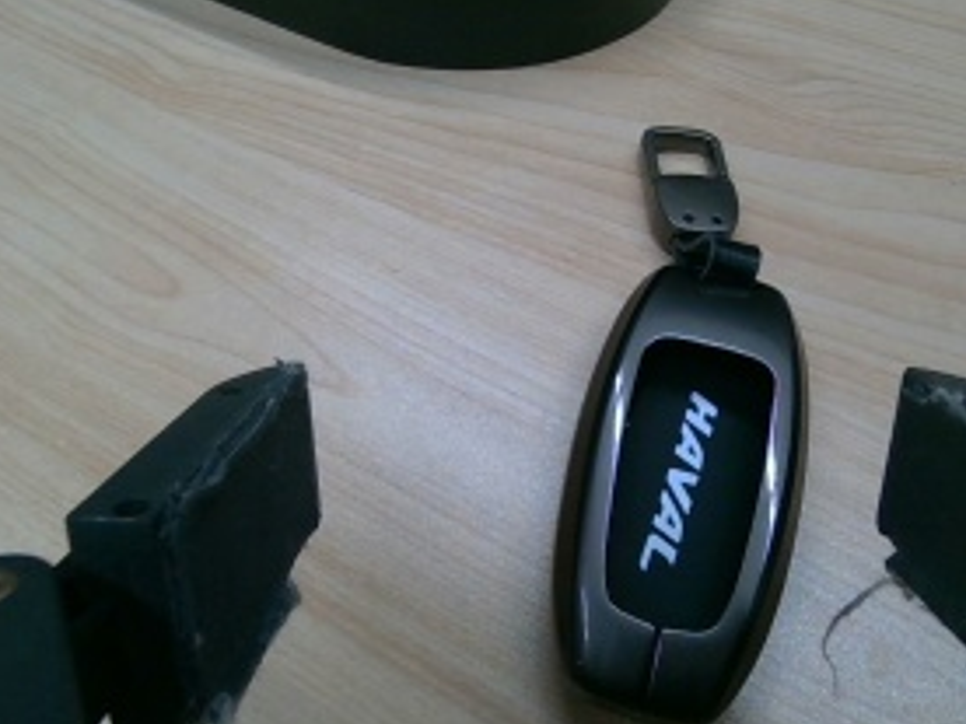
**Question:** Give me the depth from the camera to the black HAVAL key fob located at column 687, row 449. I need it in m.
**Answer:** Approximately 0.135 metres.

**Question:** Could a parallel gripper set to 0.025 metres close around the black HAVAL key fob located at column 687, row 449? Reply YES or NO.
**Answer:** NO

